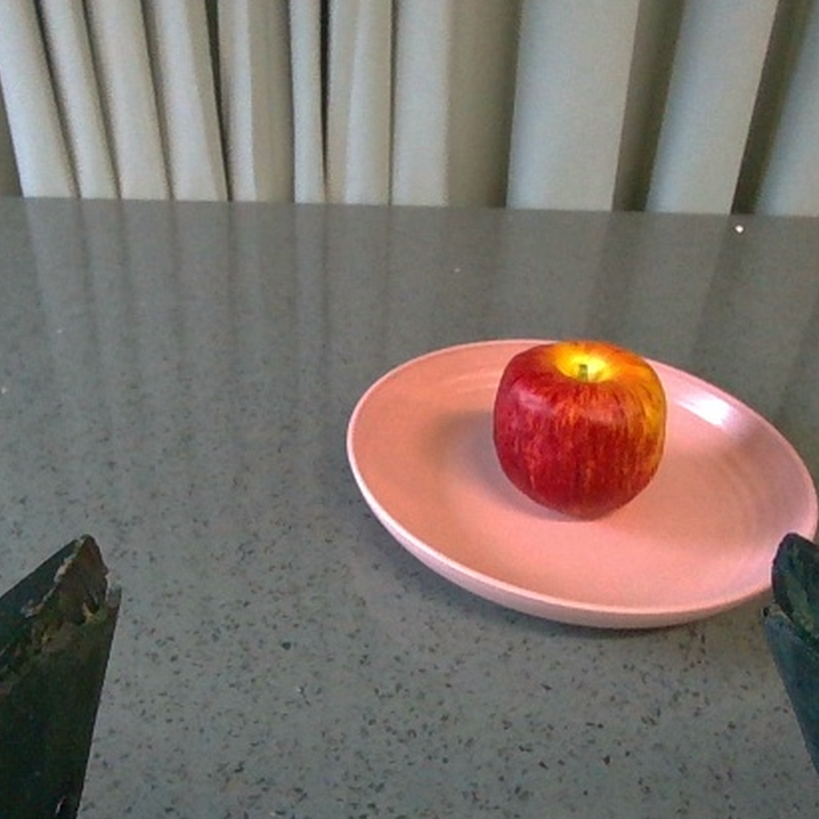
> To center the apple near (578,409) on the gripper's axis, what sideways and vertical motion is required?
The sideways and vertical offset from the gripper's axis to the apple near (578,409) is 7.7 cm to the right and 9.1 cm down.
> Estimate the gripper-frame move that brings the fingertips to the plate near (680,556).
Move the gripper 12.1 cm to the right, 15.0 cm down and 16.1 cm forward.
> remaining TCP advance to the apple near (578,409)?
17.8 cm ahead.
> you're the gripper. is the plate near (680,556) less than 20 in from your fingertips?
Yes
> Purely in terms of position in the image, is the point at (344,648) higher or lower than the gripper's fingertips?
In the image, the point at (344,648) appears lower than the gripper's fingertips.
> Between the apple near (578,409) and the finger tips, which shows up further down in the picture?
The finger tips are further down in the picture.
